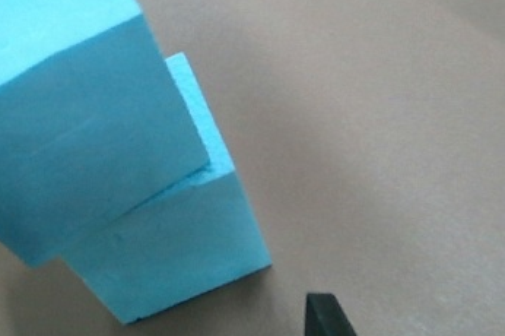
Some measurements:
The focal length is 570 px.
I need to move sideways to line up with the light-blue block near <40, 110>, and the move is 22 millimetres to the left.
